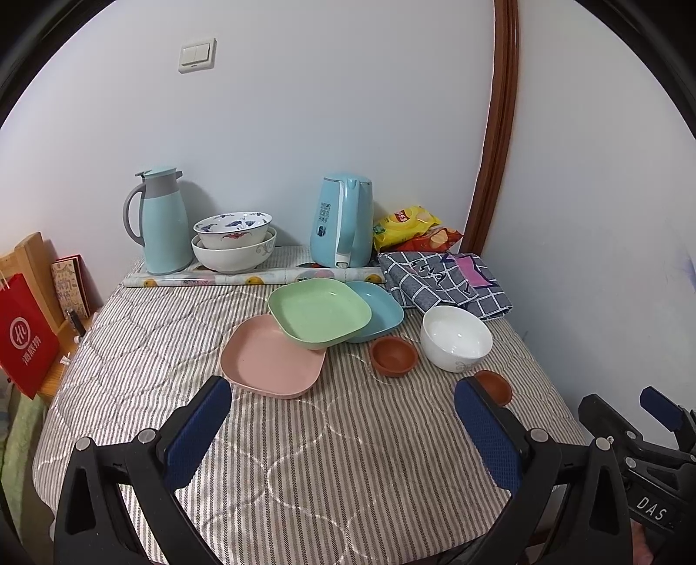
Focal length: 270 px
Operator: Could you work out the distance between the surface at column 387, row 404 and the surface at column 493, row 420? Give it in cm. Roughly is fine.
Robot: It comes to 28 cm.
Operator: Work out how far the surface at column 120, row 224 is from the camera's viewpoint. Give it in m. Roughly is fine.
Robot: I'd say 0.54 m.
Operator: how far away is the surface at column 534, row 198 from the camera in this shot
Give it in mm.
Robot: About 517 mm from the camera.
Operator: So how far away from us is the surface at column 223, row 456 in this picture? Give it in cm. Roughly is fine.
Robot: It's 25 cm away.
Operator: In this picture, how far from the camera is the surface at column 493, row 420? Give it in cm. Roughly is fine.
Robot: Approximately 8 cm.
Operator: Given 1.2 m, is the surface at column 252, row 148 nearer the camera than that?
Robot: yes
